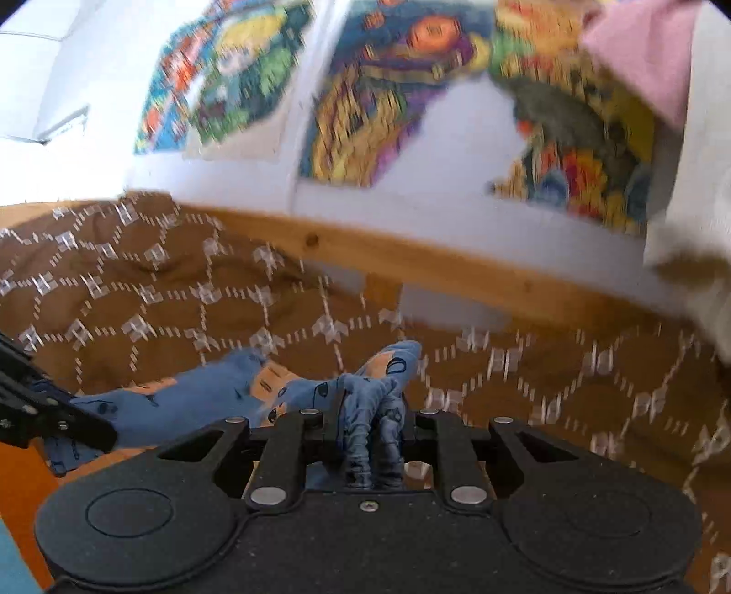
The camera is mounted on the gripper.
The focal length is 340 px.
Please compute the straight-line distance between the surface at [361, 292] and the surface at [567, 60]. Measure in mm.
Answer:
463
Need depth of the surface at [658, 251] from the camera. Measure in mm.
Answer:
189
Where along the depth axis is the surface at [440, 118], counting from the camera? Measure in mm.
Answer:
420
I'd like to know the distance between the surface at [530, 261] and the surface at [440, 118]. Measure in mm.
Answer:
236
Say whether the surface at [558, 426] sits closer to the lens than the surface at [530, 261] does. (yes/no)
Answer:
Yes.
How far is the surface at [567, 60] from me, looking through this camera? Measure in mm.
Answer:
327
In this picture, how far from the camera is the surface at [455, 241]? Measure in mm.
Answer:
451
